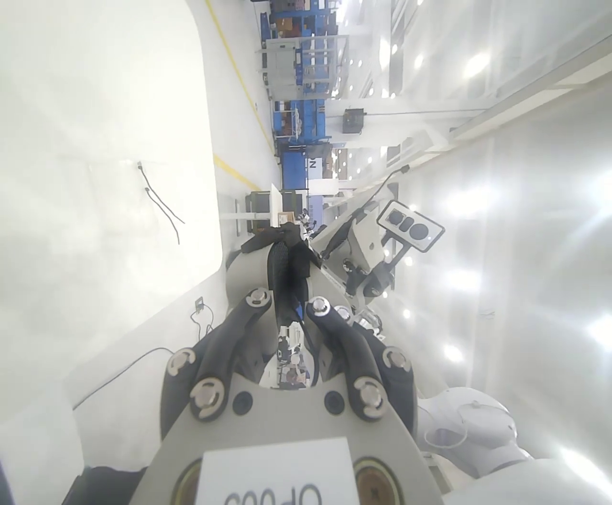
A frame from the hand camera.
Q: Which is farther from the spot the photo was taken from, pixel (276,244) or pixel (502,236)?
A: pixel (502,236)
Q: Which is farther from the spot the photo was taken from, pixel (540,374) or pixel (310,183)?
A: pixel (310,183)
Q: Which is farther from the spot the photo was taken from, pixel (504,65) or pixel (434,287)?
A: pixel (434,287)
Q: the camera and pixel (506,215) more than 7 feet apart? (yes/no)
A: yes
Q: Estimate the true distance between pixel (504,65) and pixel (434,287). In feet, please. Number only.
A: 13.6
